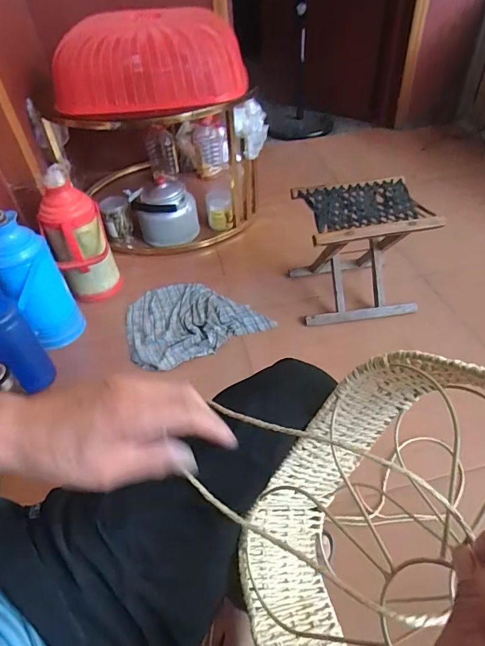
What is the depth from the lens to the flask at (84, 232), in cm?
116.2
